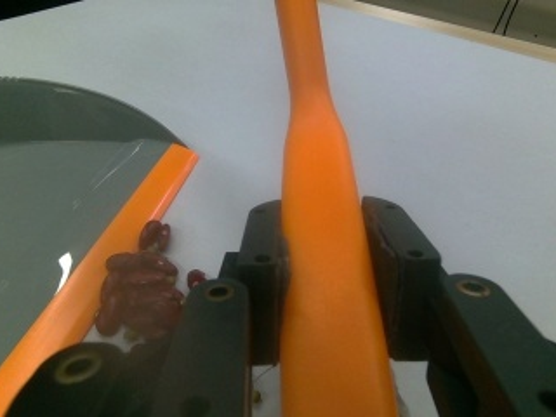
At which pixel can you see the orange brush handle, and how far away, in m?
(320, 242), 0.09 metres
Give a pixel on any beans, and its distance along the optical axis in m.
(136, 291), 0.15 metres
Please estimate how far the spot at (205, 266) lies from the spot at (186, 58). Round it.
0.22 metres
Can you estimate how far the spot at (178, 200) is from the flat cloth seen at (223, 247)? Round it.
No flat cloth in view, so I can't say.
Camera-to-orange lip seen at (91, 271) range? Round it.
0.16 metres
